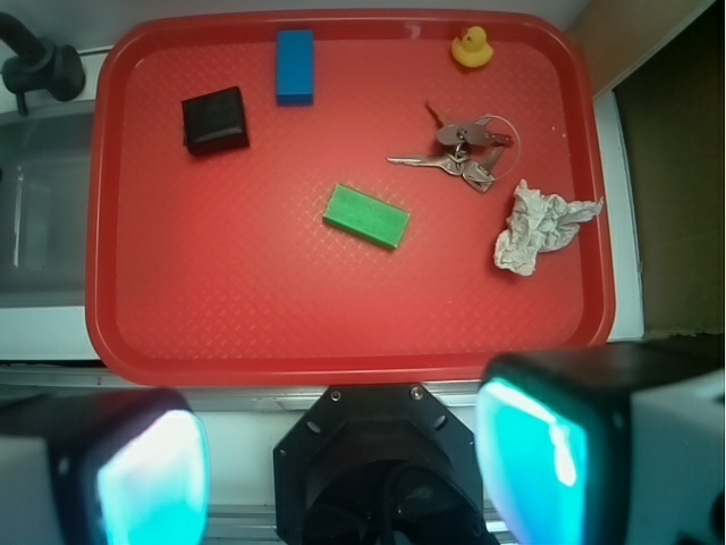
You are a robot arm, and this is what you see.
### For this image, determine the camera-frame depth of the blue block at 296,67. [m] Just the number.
0.296

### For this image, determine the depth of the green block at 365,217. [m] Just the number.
0.283

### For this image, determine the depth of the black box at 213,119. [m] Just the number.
0.278

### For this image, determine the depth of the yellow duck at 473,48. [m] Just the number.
0.297

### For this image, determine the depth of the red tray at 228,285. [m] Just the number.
0.289

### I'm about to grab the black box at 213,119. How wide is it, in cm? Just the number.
4.8

